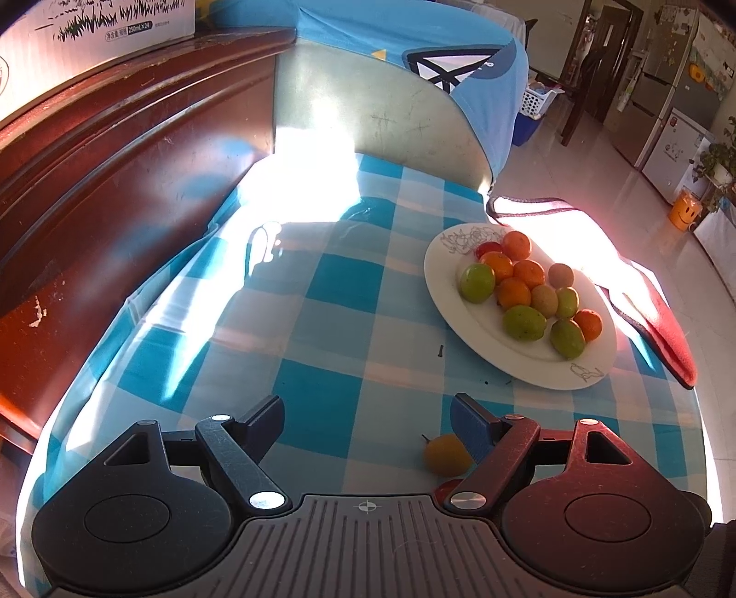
<question>At what distance from the camera does the checked cloth at x=318, y=294 appear in meters?</question>
<answer>0.27m</answer>
<question>how much further back is the red towel at x=644, y=294 compared to the wooden headboard at x=115, y=184
Measure in meters.</question>
<answer>0.13m</answer>
<question>From the camera's viewpoint, is pixel x=420, y=61 closer in than the yellow fruit at x=446, y=454? (Y/N)</question>
<answer>N</answer>
<question>How far is it from the red towel at x=644, y=294 over to the white plate at x=465, y=317 in meters?</question>
<answer>0.24m</answer>
<question>What is the depth value of the white plate at x=465, y=317 in meters?</question>
<answer>0.26m</answer>
